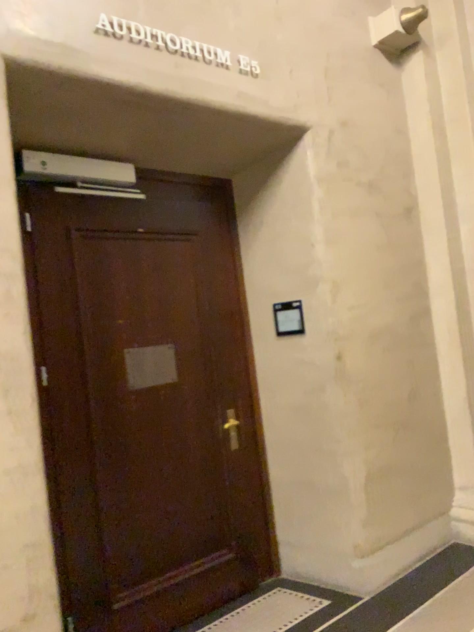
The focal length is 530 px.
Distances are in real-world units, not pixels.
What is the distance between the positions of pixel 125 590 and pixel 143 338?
1.29m

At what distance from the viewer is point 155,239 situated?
3.04 meters

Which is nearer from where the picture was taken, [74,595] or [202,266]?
[74,595]

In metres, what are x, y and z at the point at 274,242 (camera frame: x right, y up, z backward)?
(0.22, 0.44, -3.24)

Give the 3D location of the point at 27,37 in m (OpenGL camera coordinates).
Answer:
(-0.82, 1.08, -2.06)

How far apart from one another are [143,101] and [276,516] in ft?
8.26

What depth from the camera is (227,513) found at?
316 centimetres

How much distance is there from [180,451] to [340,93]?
2378 mm

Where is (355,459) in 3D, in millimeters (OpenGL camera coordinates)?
(677, -835, -3051)

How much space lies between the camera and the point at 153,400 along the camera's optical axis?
9.58 ft

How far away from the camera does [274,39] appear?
2.97 metres

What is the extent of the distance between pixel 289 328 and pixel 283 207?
28.7 inches

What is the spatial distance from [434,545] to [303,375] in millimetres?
1467

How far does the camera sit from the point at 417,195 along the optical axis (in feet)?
12.0

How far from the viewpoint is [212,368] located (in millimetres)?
3201

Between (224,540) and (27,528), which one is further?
(224,540)

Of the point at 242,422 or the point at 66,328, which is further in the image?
the point at 242,422

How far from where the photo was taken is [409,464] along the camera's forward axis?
3.40m

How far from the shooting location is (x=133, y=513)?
277 centimetres

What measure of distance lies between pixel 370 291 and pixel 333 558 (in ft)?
5.26

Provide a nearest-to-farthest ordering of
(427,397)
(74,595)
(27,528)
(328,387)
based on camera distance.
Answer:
(27,528) → (74,595) → (328,387) → (427,397)

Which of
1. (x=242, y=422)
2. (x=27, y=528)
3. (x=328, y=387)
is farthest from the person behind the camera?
(x=242, y=422)

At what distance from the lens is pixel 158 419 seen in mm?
2926
